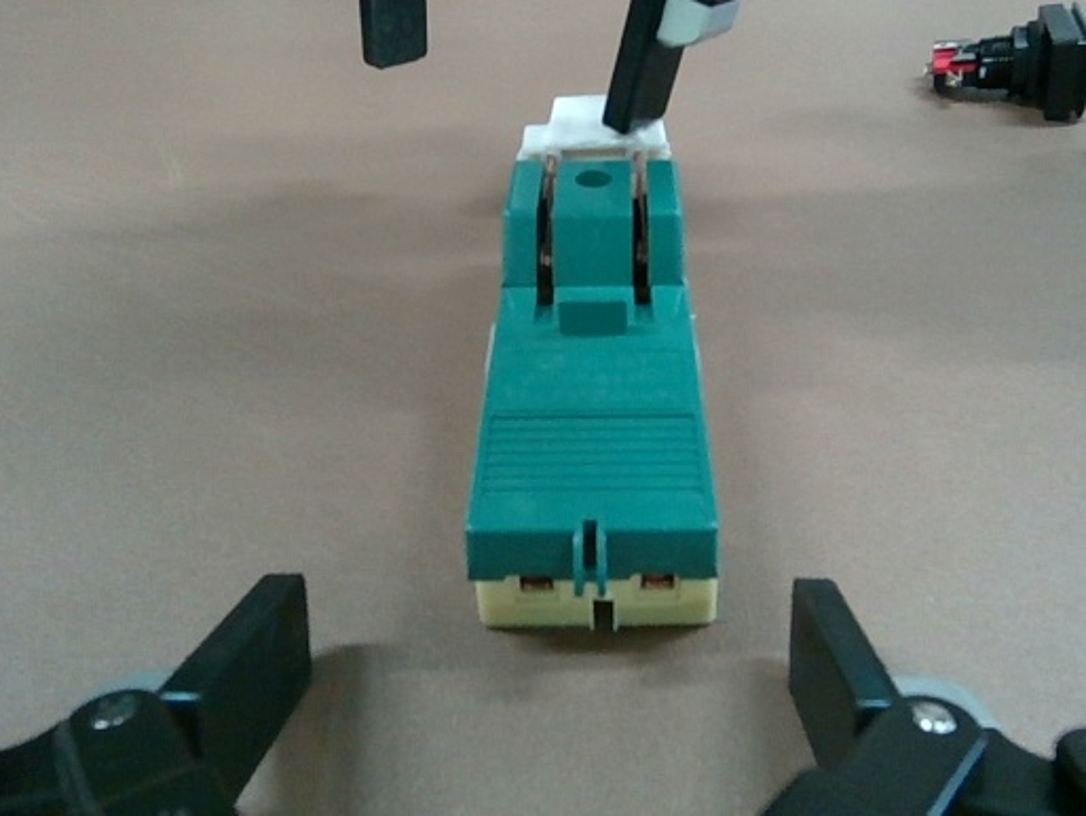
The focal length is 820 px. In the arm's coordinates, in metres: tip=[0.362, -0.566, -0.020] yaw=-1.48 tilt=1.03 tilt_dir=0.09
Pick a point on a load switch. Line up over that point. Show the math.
Load switch: pixel (590, 417)
Spot straight below the gripper: (550, 627)
Gap right in the image ≈ 0.009 m
Gap up in the image ≈ 0.018 m
Image right, in the arm's axes = (cos(yaw), sin(yaw)) = (cos(-1.48), sin(-1.48)) = (0.091, -0.996)
Image up, in the arm's axes = (-sin(yaw), cos(yaw)) = (0.996, 0.091)
Move = gap right × image right + gap up × image up = 0.009 × (0.091, -0.996) + 0.018 × (0.996, 0.091) = (0.019, -0.007) m
Target = tip + move = (0.362, -0.566) + (0.019, -0.007) = (0.381, -0.573) m
Length of the move = √(0.019² + (-0.007)²) = 0.02025 m
Lined up before the move (within 0.02 m)? 0.02025 ≥ 0.02, so no
